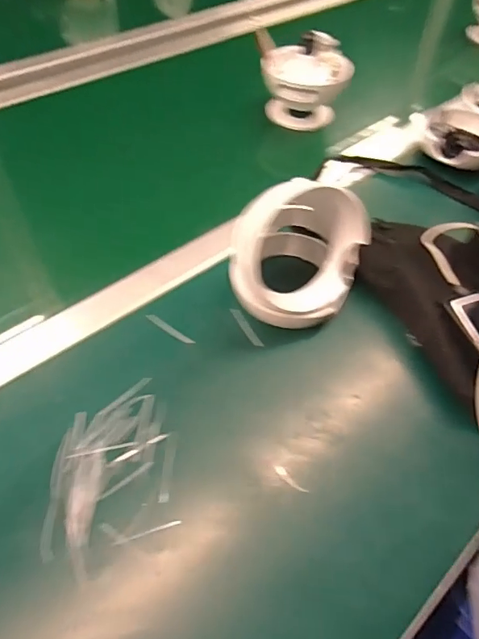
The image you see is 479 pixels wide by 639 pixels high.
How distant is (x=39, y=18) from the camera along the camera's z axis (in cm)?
119.2

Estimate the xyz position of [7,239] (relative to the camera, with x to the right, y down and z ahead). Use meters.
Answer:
(-0.443, -0.154, 0.893)

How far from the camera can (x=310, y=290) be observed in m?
0.454

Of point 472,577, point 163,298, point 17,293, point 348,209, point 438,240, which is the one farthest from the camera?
point 17,293

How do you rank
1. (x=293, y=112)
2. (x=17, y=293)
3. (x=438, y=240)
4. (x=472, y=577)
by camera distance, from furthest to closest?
(x=17, y=293) → (x=293, y=112) → (x=438, y=240) → (x=472, y=577)

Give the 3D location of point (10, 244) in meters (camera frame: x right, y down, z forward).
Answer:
(-0.442, -0.146, 0.901)

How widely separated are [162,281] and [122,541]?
0.841 feet

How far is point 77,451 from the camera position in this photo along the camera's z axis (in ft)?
1.228

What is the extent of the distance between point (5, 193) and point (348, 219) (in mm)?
679

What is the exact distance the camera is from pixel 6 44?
3.722 feet

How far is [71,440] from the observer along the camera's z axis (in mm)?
379

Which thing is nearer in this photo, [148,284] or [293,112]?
[148,284]

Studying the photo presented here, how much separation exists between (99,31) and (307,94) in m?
0.704

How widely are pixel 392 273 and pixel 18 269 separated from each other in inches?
29.96

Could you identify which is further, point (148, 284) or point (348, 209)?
point (148, 284)

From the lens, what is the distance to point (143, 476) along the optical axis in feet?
1.201

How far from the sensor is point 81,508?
0.350 metres

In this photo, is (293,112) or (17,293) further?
(17,293)

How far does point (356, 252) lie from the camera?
0.457 meters

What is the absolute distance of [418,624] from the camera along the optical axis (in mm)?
324

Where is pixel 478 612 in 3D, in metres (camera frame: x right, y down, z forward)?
(0.168, 0.206, 0.330)

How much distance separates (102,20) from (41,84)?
0.408 meters

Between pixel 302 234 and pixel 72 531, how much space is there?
35.2 centimetres
